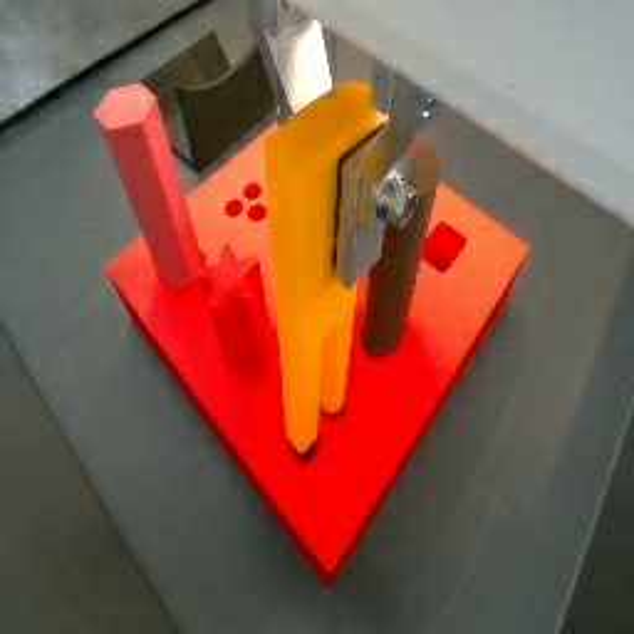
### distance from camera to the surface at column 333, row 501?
21.1 centimetres.

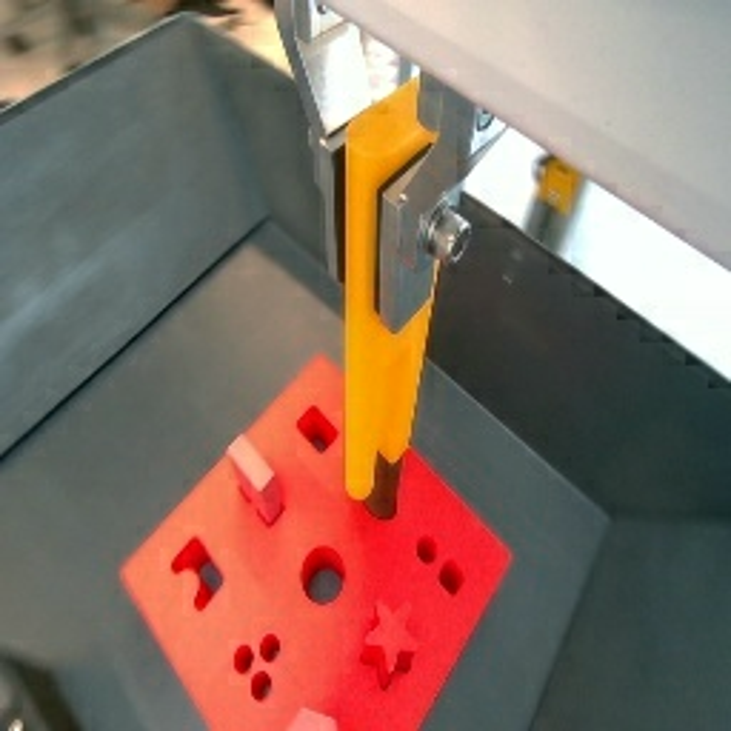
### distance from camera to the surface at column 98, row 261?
49.3 centimetres.

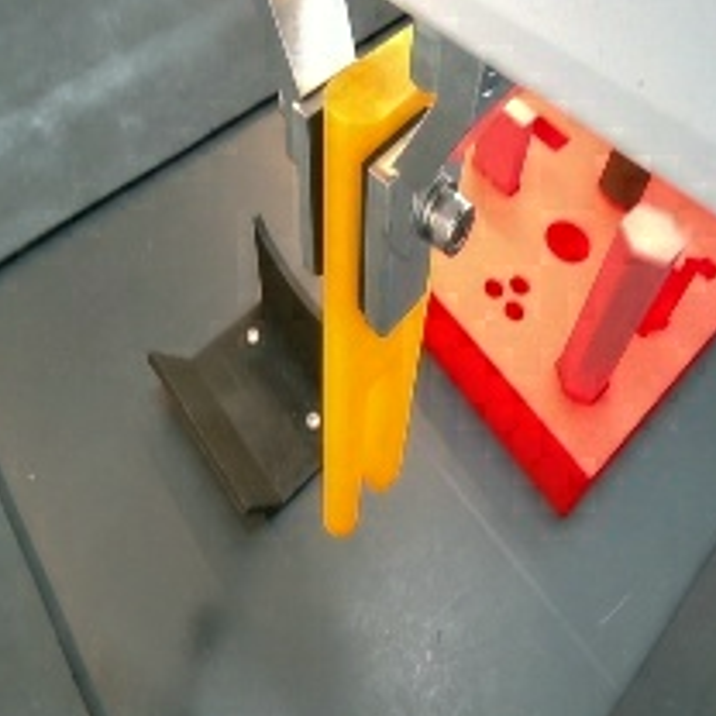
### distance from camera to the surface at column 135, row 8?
49.9 centimetres.

